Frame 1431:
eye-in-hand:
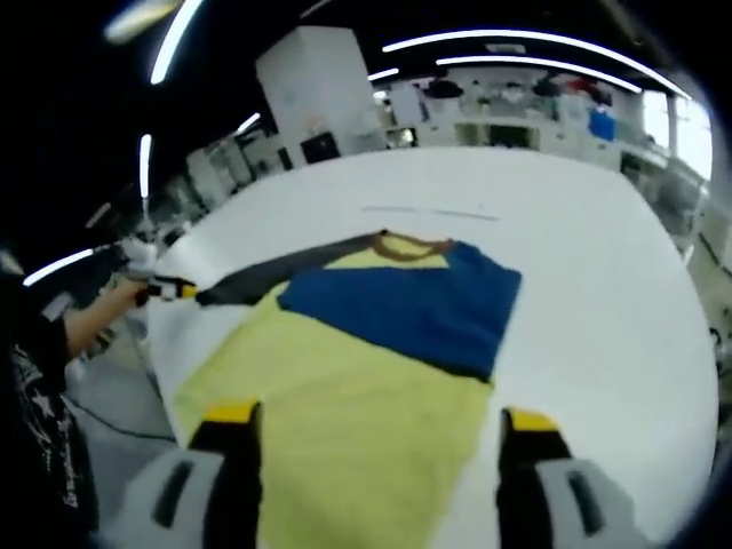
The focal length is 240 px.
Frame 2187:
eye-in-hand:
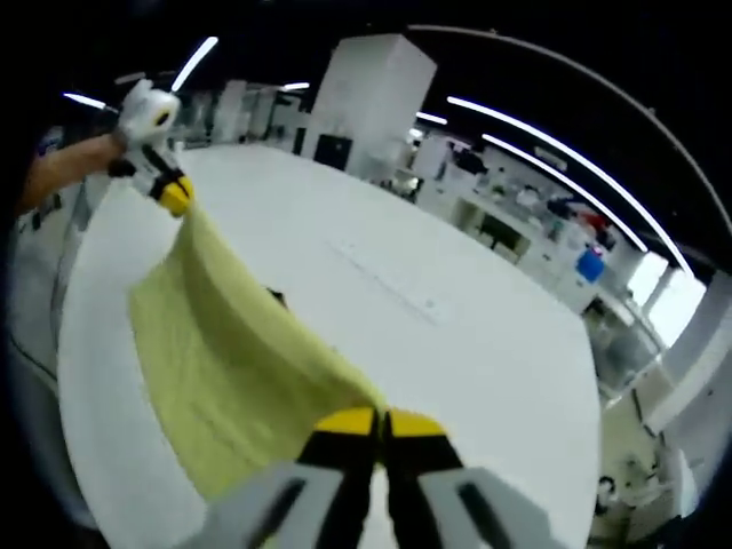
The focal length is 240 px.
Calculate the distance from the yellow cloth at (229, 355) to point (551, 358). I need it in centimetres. 58.1 cm
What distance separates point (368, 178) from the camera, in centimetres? 275.2 cm
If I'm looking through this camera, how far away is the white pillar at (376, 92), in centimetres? 195.3 cm
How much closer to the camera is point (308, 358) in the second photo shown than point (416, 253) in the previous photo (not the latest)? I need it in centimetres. 20.7 cm
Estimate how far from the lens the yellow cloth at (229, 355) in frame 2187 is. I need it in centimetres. 17.0 cm
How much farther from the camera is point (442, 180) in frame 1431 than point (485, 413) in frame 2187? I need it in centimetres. 27.9 cm
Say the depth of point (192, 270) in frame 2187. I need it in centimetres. 19.1 cm
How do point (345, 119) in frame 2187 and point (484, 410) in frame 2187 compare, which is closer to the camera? point (484, 410) in frame 2187
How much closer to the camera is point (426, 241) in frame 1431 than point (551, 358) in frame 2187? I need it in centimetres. 6.1 cm
